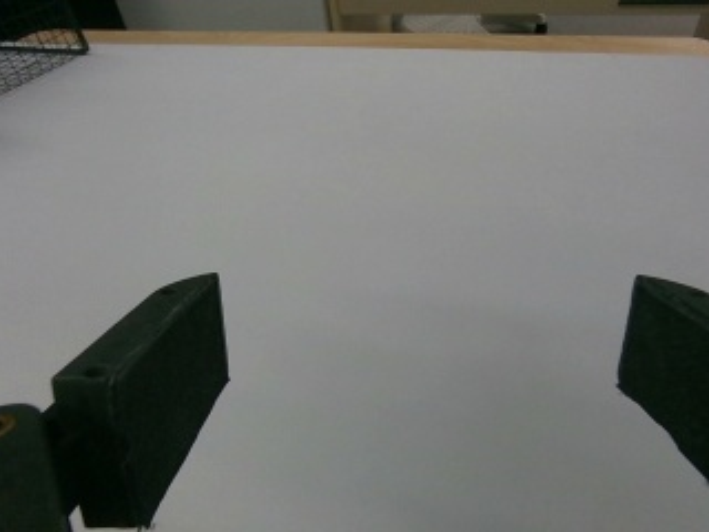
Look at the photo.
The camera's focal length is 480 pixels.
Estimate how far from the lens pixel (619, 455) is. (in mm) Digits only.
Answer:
149
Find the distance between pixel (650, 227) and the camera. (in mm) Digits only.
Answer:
223
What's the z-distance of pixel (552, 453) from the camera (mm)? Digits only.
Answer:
153
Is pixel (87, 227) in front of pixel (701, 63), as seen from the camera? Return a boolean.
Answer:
True
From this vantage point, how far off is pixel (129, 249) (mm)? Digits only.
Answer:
256
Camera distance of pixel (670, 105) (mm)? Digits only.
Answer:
303
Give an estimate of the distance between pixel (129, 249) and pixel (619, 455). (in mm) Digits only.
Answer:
238
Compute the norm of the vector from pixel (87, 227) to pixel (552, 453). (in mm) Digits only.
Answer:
259
